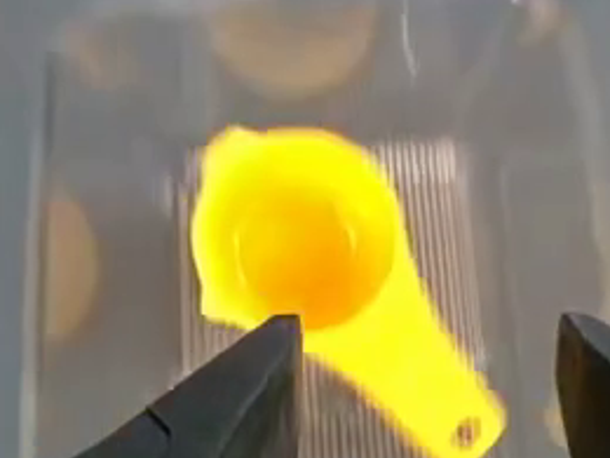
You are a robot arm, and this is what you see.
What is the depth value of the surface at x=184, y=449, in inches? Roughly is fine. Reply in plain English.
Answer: From the lens, the surface at x=184, y=449 is about 3 in away.
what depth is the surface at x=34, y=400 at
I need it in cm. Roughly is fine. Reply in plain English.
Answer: In camera coordinates, the surface at x=34, y=400 has a depth of 30 cm.
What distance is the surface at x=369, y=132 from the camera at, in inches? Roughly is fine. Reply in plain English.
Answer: Measured from the camera, the surface at x=369, y=132 is 12 in away.
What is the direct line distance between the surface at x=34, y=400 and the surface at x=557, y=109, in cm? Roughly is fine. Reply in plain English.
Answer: The surface at x=34, y=400 and the surface at x=557, y=109 sit about 24 cm from each other.
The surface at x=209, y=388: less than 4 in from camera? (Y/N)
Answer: Y
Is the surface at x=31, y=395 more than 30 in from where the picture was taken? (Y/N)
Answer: N
